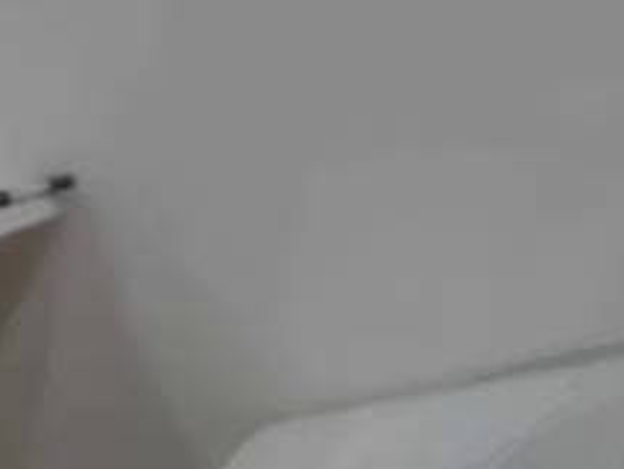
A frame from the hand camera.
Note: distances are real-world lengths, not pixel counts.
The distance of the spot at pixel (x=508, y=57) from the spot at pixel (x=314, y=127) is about 14.7 cm.
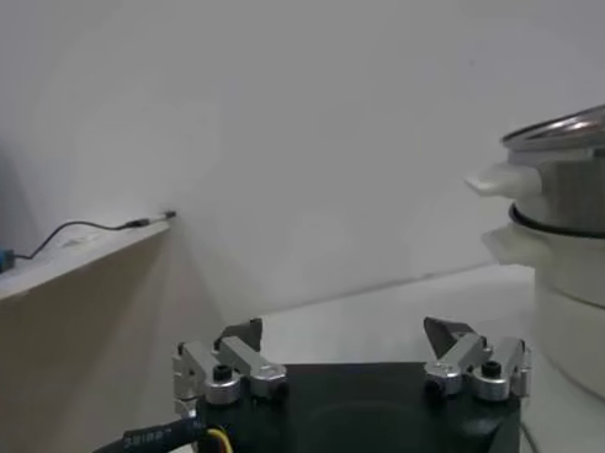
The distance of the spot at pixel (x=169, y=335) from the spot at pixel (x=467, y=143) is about 63.9 cm.
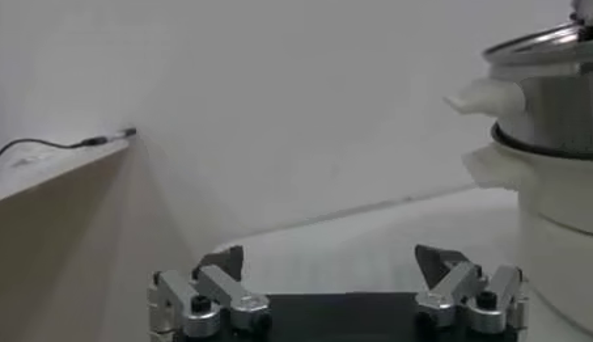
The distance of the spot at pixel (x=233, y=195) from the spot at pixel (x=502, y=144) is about 47.1 cm.
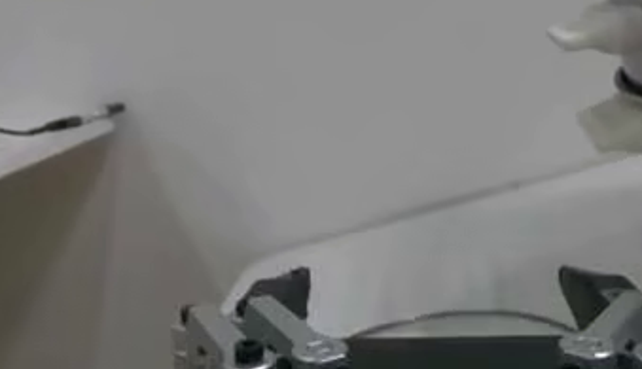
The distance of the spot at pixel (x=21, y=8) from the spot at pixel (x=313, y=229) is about 41.3 cm.
